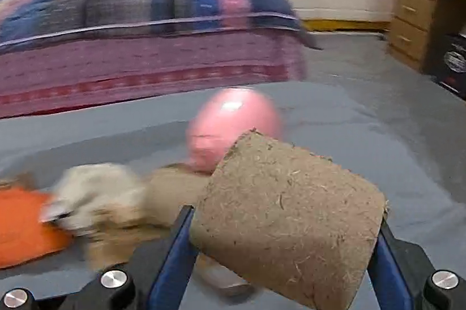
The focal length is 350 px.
What's the grasp width for the brown cardboard roll located at 292,222?
=> Roughly 6 cm.
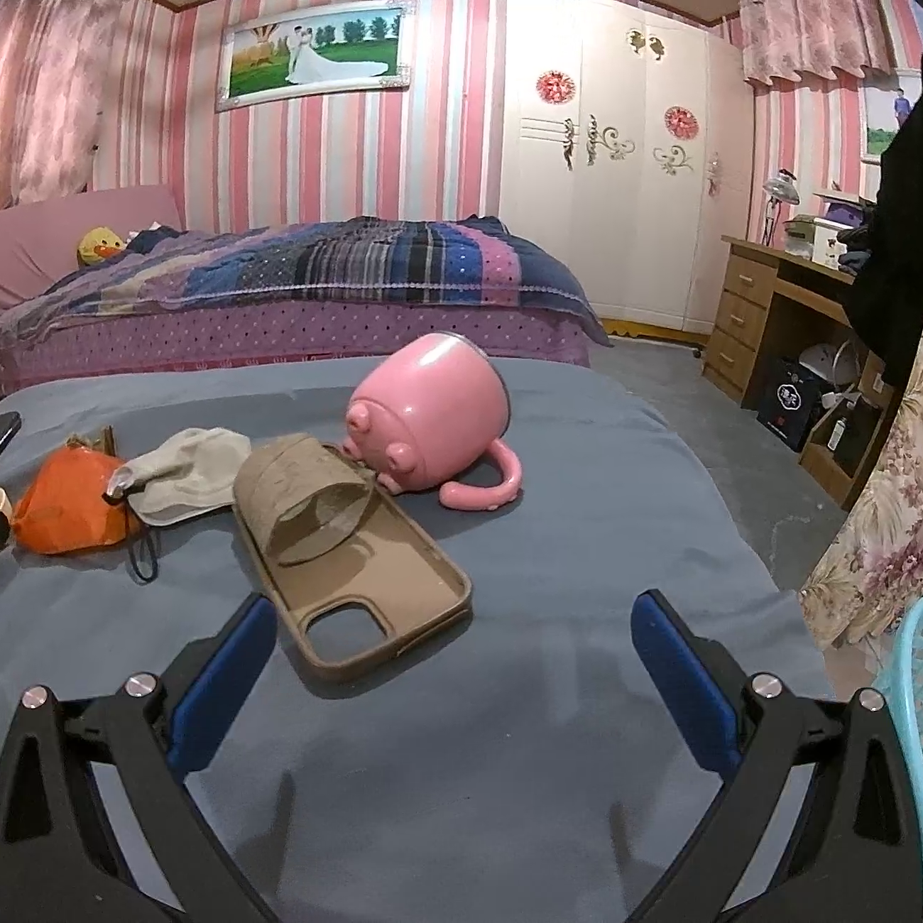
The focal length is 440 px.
What's the grasp width for the pink pig mug located at 432,408?
=> Roughly 9 cm.
